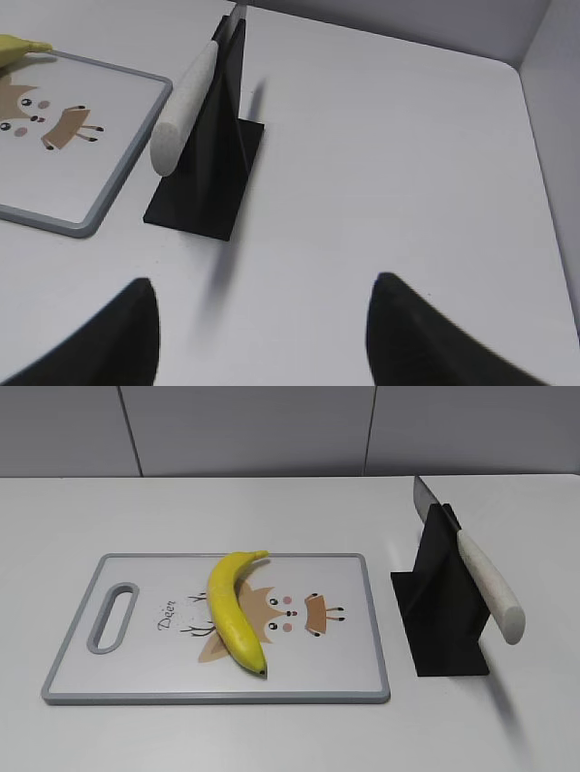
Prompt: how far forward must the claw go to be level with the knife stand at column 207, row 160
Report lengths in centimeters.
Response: 26.9 cm

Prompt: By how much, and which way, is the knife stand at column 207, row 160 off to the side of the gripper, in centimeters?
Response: left by 4.3 cm

